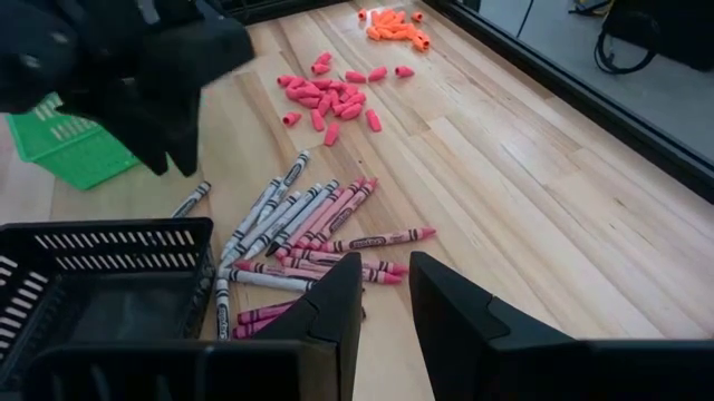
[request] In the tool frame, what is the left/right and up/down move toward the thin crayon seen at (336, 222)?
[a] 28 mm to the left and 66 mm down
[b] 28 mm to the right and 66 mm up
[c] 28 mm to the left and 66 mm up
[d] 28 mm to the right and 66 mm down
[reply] [a] 28 mm to the left and 66 mm down
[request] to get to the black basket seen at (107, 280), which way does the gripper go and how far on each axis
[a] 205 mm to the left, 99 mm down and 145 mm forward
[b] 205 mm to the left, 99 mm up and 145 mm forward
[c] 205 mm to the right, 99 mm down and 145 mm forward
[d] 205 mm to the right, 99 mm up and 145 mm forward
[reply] [a] 205 mm to the left, 99 mm down and 145 mm forward
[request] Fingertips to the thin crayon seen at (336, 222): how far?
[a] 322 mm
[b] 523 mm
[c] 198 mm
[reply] [c] 198 mm
